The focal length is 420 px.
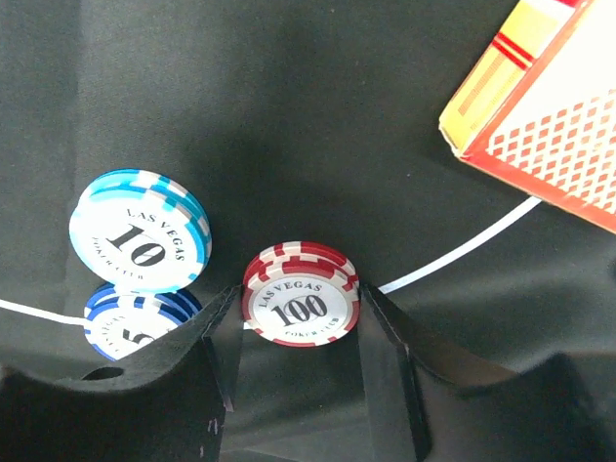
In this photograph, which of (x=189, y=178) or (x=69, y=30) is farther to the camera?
(x=189, y=178)

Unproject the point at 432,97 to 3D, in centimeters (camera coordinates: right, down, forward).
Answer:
(3.2, -3.4, 10.7)

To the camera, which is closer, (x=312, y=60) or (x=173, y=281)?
(x=312, y=60)

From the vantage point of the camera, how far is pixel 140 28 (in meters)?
0.098

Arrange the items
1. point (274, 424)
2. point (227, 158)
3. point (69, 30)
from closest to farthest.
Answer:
point (69, 30) < point (227, 158) < point (274, 424)

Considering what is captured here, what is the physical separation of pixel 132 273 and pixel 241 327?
39mm

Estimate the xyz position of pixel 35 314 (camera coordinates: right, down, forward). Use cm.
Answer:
(-10.6, 3.2, 16.2)

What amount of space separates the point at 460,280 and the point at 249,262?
2.88 inches

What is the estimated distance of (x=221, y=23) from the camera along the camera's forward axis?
9.7 cm

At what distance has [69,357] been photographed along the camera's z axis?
17.8cm

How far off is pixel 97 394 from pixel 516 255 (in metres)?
0.131

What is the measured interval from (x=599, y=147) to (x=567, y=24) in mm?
29

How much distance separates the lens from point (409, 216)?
130 millimetres

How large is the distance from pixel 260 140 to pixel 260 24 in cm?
2.9

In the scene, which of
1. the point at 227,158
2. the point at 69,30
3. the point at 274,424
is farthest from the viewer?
the point at 274,424

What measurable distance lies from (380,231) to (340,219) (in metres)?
0.014

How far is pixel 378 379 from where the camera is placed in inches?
3.81

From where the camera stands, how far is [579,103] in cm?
8.5

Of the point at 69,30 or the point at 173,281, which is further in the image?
the point at 173,281

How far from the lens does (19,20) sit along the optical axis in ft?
0.318

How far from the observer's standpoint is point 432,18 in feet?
0.313

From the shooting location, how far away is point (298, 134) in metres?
0.114

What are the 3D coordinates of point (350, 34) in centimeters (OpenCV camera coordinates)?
(1.0, -4.5, 9.8)
